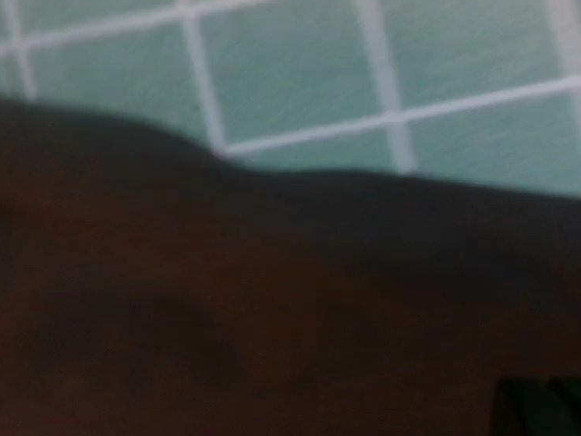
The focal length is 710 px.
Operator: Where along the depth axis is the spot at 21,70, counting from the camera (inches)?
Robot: 7.5 inches
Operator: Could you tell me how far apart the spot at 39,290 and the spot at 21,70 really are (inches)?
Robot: 2.3 inches
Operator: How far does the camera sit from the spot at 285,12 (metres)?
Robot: 0.184 metres
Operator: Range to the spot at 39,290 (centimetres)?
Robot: 18.6 centimetres
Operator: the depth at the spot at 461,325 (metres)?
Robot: 0.177 metres
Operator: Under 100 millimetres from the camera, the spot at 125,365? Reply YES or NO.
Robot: NO
